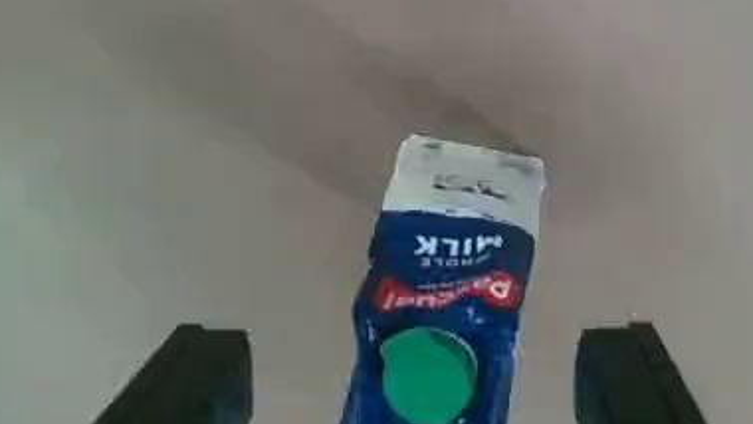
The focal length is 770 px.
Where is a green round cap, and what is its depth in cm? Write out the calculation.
Position in the image: (429, 363)
Opposite edges: (383, 377), (476, 377)
Size in the image = 476 - 383 = 93 px
Actual size: about 3.2 cm
Depth = focal length * actual size / size in the image = 770 * 3.2 / 93 = 26.5 cm
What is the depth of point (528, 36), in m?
0.416
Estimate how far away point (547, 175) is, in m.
0.443
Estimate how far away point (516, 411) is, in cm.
49.9
